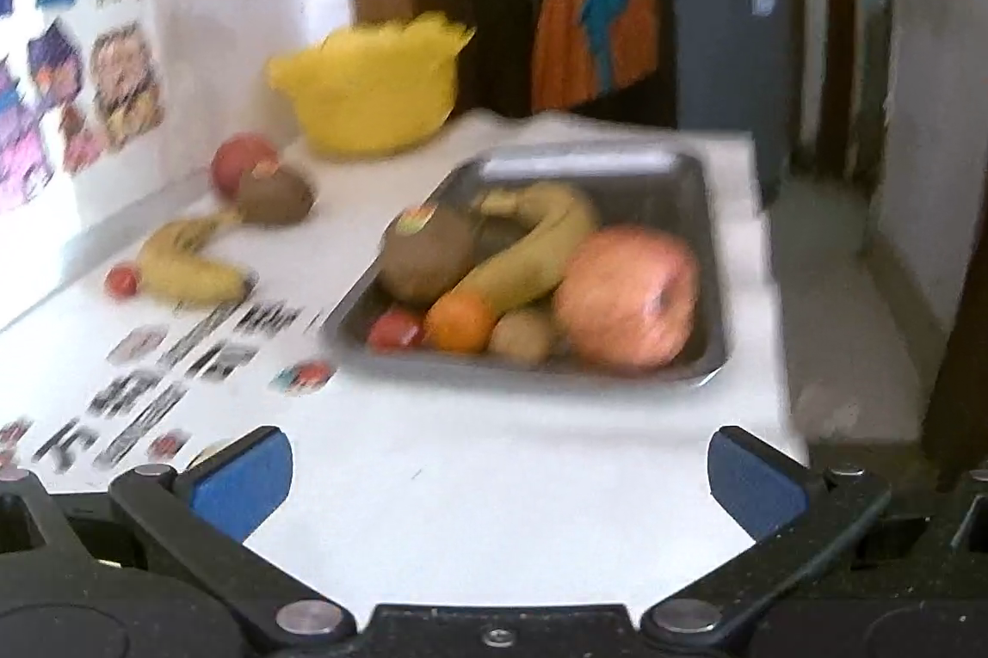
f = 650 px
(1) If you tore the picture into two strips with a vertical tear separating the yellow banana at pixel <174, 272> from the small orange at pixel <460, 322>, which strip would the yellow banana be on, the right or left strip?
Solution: Left
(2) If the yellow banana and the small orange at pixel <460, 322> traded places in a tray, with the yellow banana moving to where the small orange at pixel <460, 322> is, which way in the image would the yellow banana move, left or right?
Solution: Right
